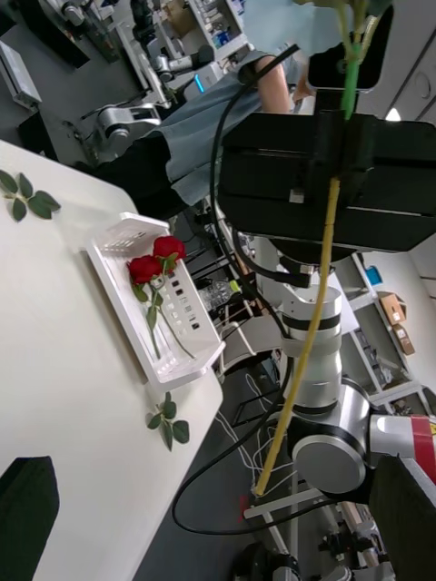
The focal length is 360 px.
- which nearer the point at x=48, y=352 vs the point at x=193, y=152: The point at x=48, y=352
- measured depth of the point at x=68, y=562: 0.41 metres
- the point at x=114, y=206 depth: 0.99 metres
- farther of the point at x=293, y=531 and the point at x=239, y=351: The point at x=293, y=531
